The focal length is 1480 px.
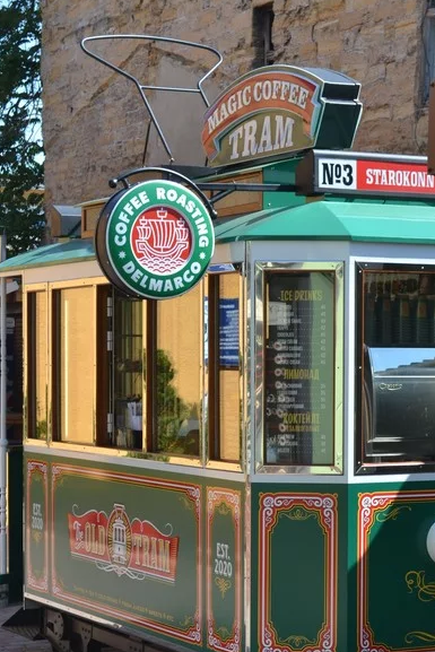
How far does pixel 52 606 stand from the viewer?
353 inches

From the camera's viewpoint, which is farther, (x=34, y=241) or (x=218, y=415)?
(x=34, y=241)

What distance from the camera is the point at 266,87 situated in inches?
313

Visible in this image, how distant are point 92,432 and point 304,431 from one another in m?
1.96

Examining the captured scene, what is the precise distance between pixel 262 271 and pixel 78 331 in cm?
211

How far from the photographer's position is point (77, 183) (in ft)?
58.8

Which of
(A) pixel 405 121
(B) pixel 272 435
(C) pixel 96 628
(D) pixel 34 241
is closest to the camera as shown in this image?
(B) pixel 272 435

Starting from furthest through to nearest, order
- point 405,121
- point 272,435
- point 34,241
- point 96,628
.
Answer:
point 34,241
point 405,121
point 96,628
point 272,435

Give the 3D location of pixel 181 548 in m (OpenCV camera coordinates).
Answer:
(-0.19, 1.14, 7.52)

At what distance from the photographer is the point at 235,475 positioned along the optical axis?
7056 mm

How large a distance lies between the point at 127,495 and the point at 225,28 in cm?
763

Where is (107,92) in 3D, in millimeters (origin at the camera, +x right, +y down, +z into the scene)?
(-1252, -2671, 17208)

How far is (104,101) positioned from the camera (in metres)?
17.3

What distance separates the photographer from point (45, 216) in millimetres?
19982

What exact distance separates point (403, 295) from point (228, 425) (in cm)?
106

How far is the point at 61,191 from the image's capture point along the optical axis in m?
18.3

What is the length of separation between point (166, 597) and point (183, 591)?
0.67ft

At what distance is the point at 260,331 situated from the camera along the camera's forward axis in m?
6.97

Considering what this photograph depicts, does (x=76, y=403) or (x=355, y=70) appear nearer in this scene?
(x=76, y=403)

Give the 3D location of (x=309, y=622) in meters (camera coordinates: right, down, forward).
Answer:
(0.43, 1.38, 6.84)

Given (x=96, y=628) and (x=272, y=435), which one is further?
(x=96, y=628)

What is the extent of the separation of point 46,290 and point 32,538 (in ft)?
5.13

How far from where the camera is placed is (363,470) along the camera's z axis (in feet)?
22.6
